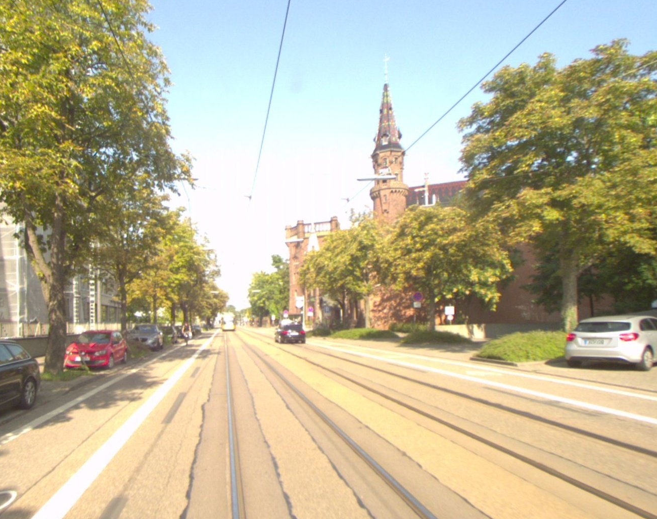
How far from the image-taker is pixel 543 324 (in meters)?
47.7

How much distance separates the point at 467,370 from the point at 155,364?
1171cm

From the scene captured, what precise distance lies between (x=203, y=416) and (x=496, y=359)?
1136cm

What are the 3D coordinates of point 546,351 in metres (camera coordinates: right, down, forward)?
(6.69, 3.09, 16.46)

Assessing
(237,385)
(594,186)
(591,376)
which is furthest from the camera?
(594,186)

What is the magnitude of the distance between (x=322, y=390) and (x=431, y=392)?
238 centimetres

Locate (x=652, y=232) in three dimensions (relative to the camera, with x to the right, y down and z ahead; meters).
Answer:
(12.58, -0.85, 22.43)

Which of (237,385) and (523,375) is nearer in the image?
(237,385)

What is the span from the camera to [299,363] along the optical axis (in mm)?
17280

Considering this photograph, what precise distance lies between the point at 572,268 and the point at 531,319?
32.4 meters

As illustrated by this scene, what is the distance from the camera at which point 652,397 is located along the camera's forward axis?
10.5 meters

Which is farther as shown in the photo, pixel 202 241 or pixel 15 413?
pixel 202 241

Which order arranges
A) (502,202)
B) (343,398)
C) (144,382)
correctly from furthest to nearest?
(502,202), (144,382), (343,398)

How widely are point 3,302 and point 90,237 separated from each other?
64.5 feet

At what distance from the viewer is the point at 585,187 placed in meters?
17.2

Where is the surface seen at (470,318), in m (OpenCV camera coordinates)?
(13.42, 6.23, 50.18)

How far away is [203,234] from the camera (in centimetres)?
4457

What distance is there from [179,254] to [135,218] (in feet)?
63.9

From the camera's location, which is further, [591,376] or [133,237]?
[133,237]

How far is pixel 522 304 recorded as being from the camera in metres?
49.4

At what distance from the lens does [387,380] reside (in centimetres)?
1258

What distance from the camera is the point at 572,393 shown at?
10.8 metres

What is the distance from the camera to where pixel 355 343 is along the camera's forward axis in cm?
3306
